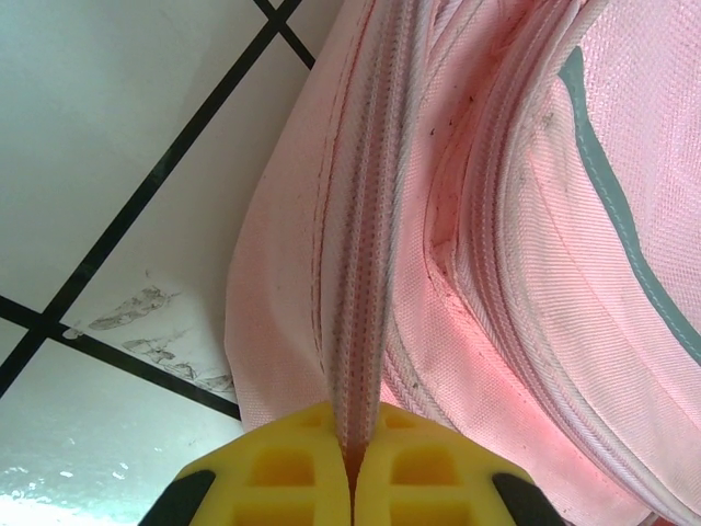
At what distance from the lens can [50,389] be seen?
0.10 metres

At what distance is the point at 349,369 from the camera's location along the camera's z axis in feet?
0.25

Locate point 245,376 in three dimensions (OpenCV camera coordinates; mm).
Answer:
(-29, 32, 123)

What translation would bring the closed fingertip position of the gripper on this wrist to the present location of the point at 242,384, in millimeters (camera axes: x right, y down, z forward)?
(-32, 0, 31)

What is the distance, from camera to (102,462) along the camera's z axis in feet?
0.35

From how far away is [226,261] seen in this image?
122 mm

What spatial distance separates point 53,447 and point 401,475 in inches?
3.26

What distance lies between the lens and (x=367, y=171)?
7.7 cm

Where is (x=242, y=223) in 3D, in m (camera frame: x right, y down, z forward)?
(-0.030, -0.012, 0.124)

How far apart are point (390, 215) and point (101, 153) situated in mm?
70

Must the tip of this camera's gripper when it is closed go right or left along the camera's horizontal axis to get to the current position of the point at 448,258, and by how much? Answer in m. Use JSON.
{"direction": "right", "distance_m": 0.028}

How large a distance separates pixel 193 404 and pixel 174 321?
0.03 metres

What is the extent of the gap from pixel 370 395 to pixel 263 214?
62 millimetres

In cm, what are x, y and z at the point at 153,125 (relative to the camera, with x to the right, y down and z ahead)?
(-4.8, -3.4, 10.5)

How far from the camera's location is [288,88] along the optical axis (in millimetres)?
128

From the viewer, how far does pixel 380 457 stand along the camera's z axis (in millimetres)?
69

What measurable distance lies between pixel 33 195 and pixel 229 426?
8.0cm

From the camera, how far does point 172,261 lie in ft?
0.37

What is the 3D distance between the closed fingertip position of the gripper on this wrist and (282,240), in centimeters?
4.7

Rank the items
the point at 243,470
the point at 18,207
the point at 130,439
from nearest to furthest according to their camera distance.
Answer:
the point at 243,470
the point at 18,207
the point at 130,439

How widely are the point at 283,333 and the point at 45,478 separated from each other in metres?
0.06

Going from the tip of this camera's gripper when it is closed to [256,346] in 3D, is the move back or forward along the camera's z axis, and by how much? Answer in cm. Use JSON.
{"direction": "forward", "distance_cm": 2.5}

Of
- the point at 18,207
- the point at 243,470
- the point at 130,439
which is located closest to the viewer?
the point at 243,470

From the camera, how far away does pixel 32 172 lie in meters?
0.09

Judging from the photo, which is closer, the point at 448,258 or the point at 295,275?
the point at 295,275

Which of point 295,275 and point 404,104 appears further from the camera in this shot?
point 295,275

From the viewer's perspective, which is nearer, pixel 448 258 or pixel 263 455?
pixel 263 455
